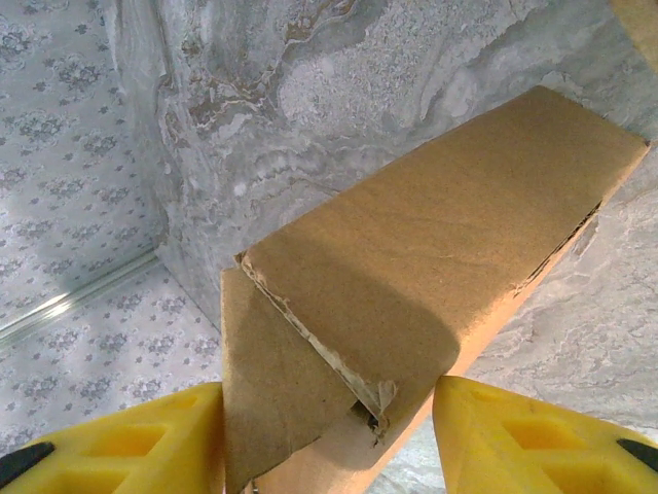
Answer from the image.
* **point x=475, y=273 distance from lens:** 10 cm
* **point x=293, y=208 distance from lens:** 37 cm
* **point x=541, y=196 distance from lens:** 13 cm
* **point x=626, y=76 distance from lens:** 15 cm
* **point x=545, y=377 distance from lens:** 25 cm
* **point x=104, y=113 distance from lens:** 57 cm
